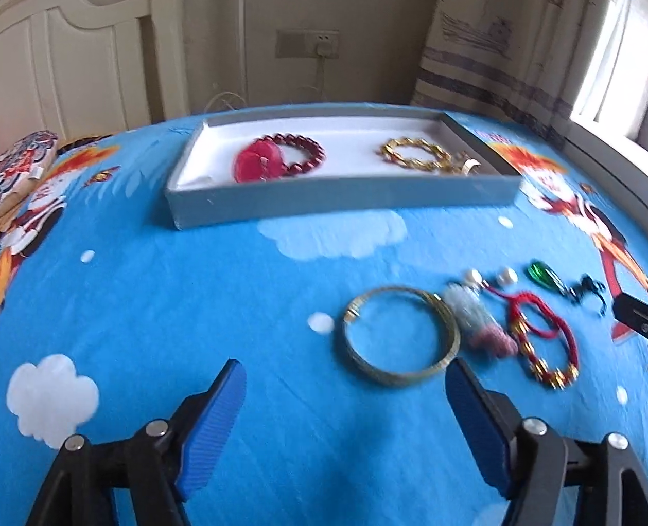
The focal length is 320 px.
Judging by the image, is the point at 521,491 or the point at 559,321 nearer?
the point at 521,491

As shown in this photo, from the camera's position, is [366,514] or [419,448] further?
[419,448]

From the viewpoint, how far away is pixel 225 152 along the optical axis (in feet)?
1.01

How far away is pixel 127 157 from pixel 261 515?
373mm

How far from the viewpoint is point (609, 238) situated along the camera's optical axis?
240 millimetres

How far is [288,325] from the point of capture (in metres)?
0.16

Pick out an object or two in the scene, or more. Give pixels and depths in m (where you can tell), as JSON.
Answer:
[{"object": "gold bangle", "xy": [402, 338]}, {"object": "blue bedsheet", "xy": [193, 315], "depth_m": 0.166}]

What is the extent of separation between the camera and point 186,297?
0.573 feet

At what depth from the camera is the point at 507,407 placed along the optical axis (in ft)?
0.24

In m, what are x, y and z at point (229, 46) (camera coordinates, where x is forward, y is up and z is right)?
(0.715, 0.614, -0.274)

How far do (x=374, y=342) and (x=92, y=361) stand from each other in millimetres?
160

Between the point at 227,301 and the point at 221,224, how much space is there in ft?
0.24

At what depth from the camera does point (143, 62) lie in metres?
0.66

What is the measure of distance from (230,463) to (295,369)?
0.06 meters

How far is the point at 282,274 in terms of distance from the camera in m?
0.19

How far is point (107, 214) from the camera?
9.34 inches

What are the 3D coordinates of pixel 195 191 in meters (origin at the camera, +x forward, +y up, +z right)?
(0.197, 0.048, -0.086)

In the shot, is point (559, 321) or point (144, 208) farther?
point (144, 208)
